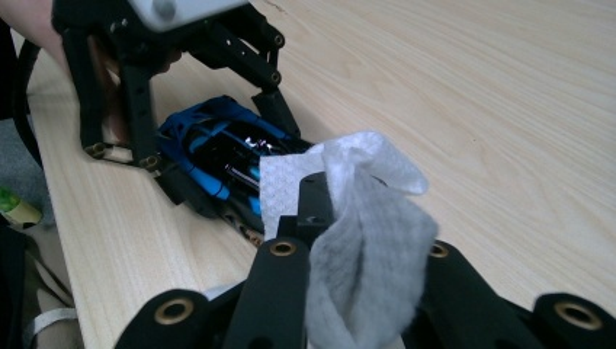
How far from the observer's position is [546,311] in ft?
0.174

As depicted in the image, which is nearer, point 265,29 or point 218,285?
point 218,285

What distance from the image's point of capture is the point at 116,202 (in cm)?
20.1

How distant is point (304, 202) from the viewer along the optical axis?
9.1cm

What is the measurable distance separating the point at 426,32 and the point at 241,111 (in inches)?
8.47

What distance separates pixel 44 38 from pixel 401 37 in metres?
0.280

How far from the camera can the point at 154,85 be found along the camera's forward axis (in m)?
0.281

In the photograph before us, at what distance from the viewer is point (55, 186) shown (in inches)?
8.31

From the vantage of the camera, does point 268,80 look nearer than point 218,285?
No

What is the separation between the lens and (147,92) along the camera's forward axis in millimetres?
149

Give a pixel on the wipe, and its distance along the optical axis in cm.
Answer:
(363, 246), 8.0 cm

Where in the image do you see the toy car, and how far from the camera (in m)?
(211, 131), 0.194 m

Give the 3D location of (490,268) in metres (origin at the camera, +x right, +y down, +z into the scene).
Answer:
(0.094, 0.048, 0.162)

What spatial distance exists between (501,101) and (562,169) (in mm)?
70

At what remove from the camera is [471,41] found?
298mm

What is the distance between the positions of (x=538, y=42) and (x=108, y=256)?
0.385 m

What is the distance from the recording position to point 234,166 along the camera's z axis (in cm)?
18.0

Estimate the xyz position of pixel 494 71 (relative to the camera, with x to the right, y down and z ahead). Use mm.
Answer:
(159, -87, 267)

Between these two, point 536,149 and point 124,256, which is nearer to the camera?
point 124,256
